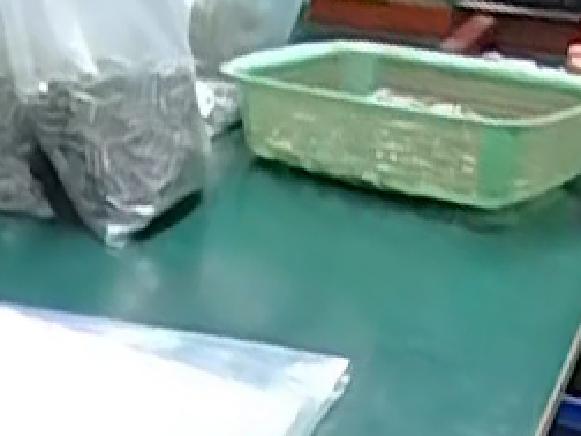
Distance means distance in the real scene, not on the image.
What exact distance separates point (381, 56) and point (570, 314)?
42.1 cm

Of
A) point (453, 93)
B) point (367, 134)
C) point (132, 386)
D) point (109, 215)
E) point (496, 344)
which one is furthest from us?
point (453, 93)

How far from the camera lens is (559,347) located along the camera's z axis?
0.820m

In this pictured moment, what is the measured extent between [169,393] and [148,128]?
0.313 metres

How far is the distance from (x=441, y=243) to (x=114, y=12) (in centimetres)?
29.2

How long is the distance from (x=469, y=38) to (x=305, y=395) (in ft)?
3.225

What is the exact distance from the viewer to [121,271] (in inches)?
37.99

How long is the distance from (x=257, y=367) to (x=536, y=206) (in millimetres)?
429

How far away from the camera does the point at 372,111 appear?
1057 mm

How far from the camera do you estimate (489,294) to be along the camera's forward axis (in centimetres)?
91.0

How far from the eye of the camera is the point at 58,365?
27.83 inches

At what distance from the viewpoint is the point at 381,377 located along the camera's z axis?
2.537 feet

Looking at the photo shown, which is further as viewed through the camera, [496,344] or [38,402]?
[496,344]

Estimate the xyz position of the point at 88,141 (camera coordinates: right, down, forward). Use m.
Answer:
(-0.136, -0.051, 0.954)

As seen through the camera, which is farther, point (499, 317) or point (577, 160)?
point (577, 160)

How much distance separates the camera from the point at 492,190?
1.080m

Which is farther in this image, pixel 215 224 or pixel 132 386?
pixel 215 224

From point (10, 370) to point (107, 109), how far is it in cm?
28.2

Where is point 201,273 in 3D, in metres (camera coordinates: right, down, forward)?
(-0.061, 0.038, 0.974)

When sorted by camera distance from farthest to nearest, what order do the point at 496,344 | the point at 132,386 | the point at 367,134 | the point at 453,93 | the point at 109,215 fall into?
the point at 453,93 → the point at 367,134 → the point at 109,215 → the point at 496,344 → the point at 132,386

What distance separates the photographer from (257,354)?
2.485 feet

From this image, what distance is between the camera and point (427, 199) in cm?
109.8

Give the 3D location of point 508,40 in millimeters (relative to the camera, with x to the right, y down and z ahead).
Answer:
(249, -203, 1630)
